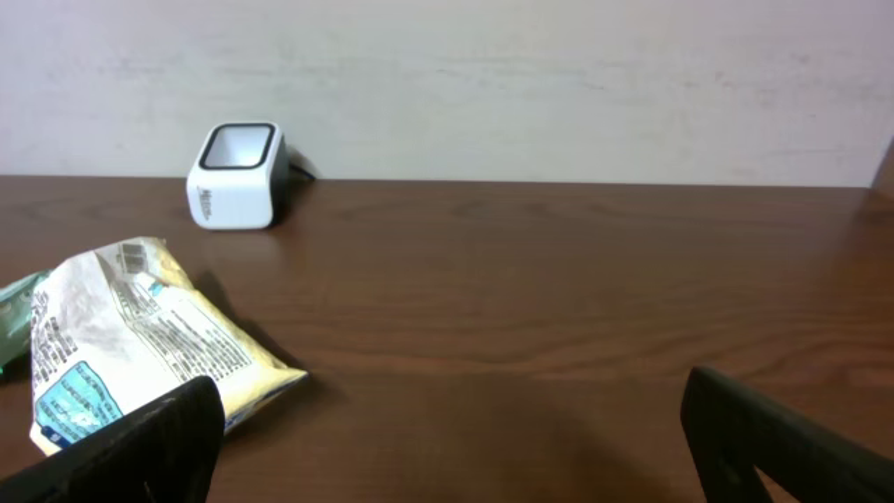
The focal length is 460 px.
If the end effector travels 200 mm straight along where it's pointed, does it stop short of the white barcode scanner? Answer yes or no. -> Yes
Lateral offset direction of the white barcode scanner relative to the TCP: left or right? -> My answer: left.
